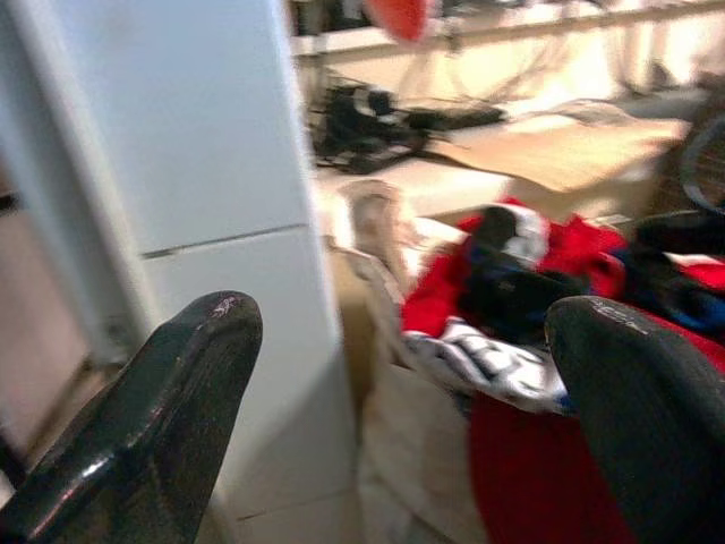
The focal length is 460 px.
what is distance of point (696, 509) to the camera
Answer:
2.4 inches
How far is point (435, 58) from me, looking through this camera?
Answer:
40.3 inches
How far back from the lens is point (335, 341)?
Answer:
15.9 inches
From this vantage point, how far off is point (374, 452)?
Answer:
16.2 inches
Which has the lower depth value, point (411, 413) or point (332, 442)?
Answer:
point (411, 413)
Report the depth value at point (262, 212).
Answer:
13.3 inches
